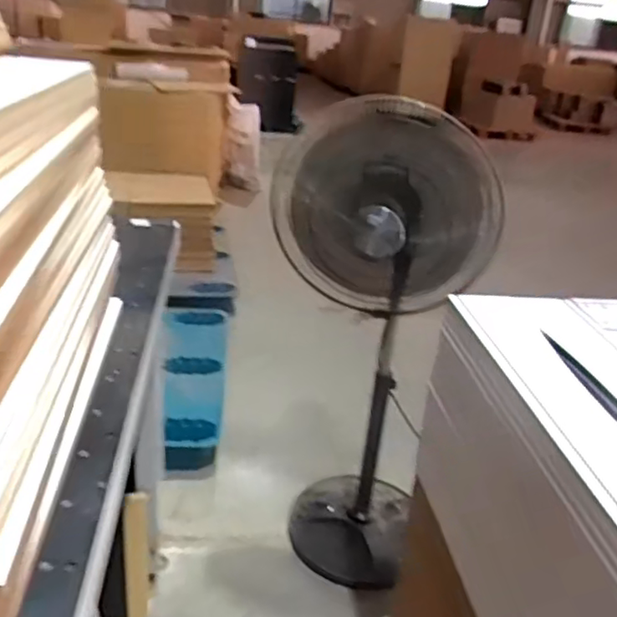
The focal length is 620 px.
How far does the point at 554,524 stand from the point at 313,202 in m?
0.788

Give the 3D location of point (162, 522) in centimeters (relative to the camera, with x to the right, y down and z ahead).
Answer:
(-44.0, 64.4, 185.9)

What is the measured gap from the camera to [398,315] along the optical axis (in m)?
1.513

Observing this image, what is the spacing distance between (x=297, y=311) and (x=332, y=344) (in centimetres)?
24.5

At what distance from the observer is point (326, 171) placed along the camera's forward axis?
127.8 centimetres

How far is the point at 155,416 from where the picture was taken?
4.787 ft

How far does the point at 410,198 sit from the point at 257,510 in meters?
1.125

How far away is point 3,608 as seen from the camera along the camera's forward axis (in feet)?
1.717

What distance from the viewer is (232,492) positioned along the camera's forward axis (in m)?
1.938

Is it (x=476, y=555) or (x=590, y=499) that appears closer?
(x=590, y=499)

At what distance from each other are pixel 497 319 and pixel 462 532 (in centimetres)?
34.6

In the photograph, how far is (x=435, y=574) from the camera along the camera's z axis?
43.40 inches

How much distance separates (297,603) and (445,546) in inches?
27.78

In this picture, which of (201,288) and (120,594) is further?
(201,288)

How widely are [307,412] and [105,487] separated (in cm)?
222.4

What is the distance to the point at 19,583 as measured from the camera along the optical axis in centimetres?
55.1

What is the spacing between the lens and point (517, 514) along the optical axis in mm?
822

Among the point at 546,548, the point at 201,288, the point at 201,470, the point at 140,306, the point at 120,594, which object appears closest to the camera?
the point at 546,548

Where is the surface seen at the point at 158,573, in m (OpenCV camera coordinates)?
(-0.399, 0.706, 1.642)

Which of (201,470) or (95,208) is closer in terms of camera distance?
(95,208)

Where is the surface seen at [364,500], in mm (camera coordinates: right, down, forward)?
(159, 549, 1765)

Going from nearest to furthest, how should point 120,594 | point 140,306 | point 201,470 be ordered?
point 140,306, point 120,594, point 201,470

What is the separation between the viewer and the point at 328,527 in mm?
1749
